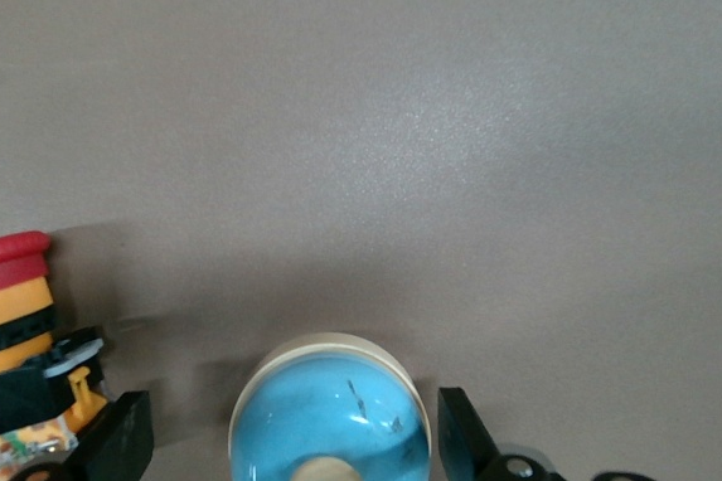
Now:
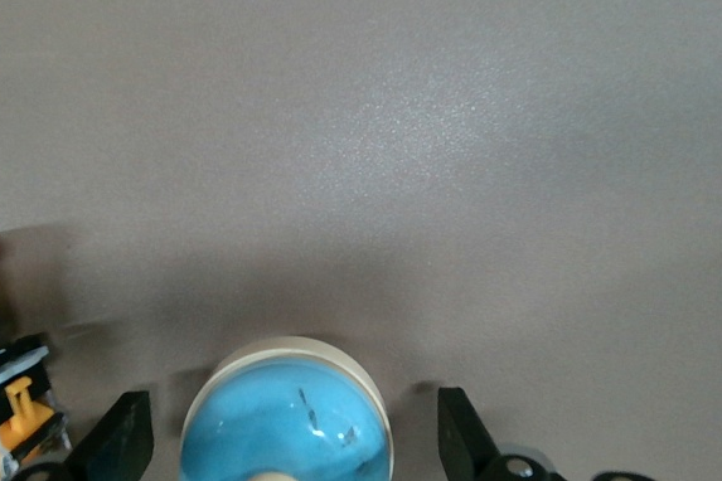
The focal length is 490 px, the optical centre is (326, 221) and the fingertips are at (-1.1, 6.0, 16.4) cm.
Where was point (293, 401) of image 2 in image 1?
[341, 392]
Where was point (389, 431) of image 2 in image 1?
[427, 421]
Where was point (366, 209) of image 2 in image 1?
[405, 213]
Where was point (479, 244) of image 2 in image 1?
[511, 247]
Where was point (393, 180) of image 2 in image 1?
[431, 186]
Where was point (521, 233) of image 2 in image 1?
[551, 238]
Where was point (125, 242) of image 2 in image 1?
[175, 241]
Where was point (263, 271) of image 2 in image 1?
[307, 270]
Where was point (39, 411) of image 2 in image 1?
[95, 399]
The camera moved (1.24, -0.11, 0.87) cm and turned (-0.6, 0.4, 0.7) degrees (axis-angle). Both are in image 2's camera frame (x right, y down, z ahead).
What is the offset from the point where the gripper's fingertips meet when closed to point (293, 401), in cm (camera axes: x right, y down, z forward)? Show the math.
In image 1: (341, 392)
Lens distortion: small
Without the rotation = (341, 392) rotated by (0.6, -0.4, -0.7) degrees = (340, 386)
Shift in x = 340 − 293 = 47 px
Pixels from centre = 340 − 326 = 14 px
Depth = (focal length × move right − pixels from centre × move ahead) / shift = (490 × 1.24 − 14 × 0.87) / 47 = (607.6 − 12.18) / 47 = 595.42 / 47 = 12.7 cm
Right of the camera = (x − centre x) × depth / focal length = (293 − 326) × 12.7 / 490 = -0.9 cm
Down from the camera = (y − centre y) × depth / focal length = (401 − 221) × 12.7 / 490 = 4.7 cm
Offset = (right, down, depth) − fingertips = (-0.9, 4.7, 12.7) − (-1.1, 6.0, 16.4) = (0.2, -1.3, -3.7) cm
If I closed now, would that point be between the fingertips? maybe
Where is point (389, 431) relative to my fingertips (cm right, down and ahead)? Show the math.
In image 1: (427, 421)
Lens distortion: small
Without the rotation = (427, 421) rotated by (0.6, -0.4, -0.7) degrees = (425, 414)
Shift in x = 425 − 389 = 36 px
Pixels from centre = 425 − 326 = 99 px
Depth = (focal length × move right − pixels from centre × move ahead) / shift = (490 × 1.24 − 99 × 0.87) / 36 = (607.6 − 86.13) / 36 = 521.47 / 36 = 14.5 cm
Right of the camera = (x − centre x) × depth / focal length = (389 − 326) × 14.5 / 490 = 1.9 cm
Down from the camera = (y − centre y) × depth / focal length = (431 − 221) × 14.5 / 490 = 6.2 cm
Offset = (right, down, depth) − fingertips = (1.9, 6.2, 14.5) − (-1.1, 6.0, 16.4) = (3.0, 0.2, -1.9) cm
If I closed now, would that point be between the fingertips? maybe
